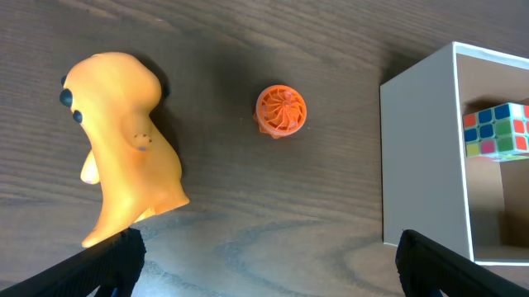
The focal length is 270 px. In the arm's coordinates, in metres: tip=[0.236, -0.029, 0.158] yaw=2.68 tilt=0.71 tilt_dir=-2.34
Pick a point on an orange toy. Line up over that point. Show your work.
Orange toy: pixel (111, 94)
Spot straight below the gripper: (218, 220)
Offset right in the picture ≈ -0.089 m
Offset up in the picture ≈ 0.092 m
Picture right, in the arm's axes = (cos(yaw), sin(yaw)) = (cos(2.68), sin(2.68)) = (-0.895, 0.445)
Picture up, in the arm's axes = (-sin(yaw), cos(yaw)) = (-0.445, -0.895)
Move = offset right × picture right + offset up × picture up = -0.089 × (-0.895, 0.445) + 0.092 × (-0.445, -0.895) = (0.039, -0.122) m
Target = tip + move = (0.236, -0.029) + (0.039, -0.122) = (0.275, -0.151) m
Length of the move = √(0.039² + (-0.122)²) = 0.128 m
Lined up to begin with (within 0.02 m)? 0.128 ≥ 0.02, so no
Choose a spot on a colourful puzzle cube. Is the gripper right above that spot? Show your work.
Colourful puzzle cube: pixel (497, 126)
Spot straight below the gripper: (218, 220)
Offset right in the picture ≈ 0.309 m
Offset up in the picture ≈ 0.108 m
Picture right, in the arm's axes = (cos(yaw), sin(yaw)) = (cos(2.68), sin(2.68)) = (-0.895, 0.445)
Picture up, in the arm's axes = (-sin(yaw), cos(yaw)) = (-0.445, -0.895)
Move = offset right × picture right + offset up × picture up = 0.309 × (-0.895, 0.445) + 0.108 × (-0.445, -0.895) = (-0.325, 0.041) m
Target = tip + move = (0.236, -0.029) + (-0.325, 0.041) = (-0.089, 0.012) m
Length of the move = √((-0.325)² + 0.041²) = 0.328 m
Lined up (within 0.02 m)? 0.328 ≥ 0.02, so no
